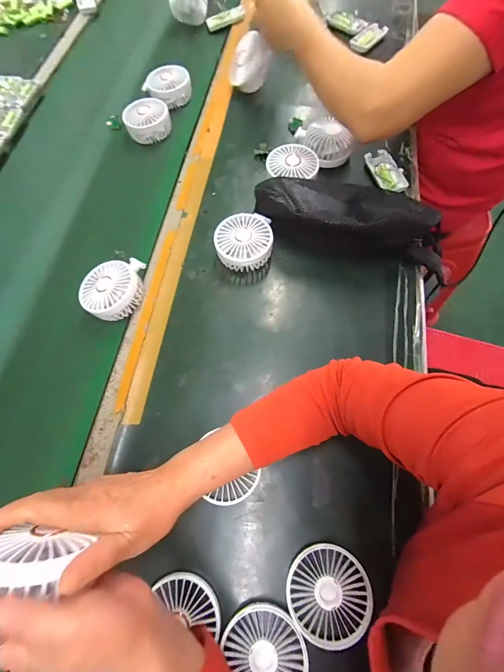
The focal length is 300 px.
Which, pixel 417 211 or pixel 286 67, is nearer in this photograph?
pixel 417 211

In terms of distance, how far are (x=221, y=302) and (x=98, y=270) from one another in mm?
193

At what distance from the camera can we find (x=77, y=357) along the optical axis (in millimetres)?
455

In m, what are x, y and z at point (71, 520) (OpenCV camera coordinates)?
(-0.147, 0.150, 0.246)

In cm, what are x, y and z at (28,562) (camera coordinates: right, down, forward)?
(-15.7, 15.9, 21.2)

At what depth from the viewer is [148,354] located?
0.440m

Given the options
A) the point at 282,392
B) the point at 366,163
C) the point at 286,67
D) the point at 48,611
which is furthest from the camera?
the point at 286,67

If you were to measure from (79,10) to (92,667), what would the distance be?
1.312m

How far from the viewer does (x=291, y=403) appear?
0.329 m

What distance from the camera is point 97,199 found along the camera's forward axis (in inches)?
22.74

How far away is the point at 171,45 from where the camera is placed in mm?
750

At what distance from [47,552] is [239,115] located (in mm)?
741

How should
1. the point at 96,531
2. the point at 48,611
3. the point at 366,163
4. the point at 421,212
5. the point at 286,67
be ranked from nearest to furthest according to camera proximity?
1. the point at 48,611
2. the point at 96,531
3. the point at 421,212
4. the point at 366,163
5. the point at 286,67

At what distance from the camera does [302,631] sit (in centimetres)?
31.4

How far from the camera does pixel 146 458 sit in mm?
390

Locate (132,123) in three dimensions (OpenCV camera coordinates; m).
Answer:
(-0.235, -0.417, 0.593)

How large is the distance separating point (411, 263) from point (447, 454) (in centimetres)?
35.1

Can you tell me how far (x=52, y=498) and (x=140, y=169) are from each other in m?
0.583

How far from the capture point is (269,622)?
0.325 m

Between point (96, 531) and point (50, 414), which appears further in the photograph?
point (50, 414)

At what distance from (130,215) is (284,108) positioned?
14.97 inches

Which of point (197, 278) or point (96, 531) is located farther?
point (197, 278)

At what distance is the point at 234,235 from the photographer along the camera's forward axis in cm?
46.4
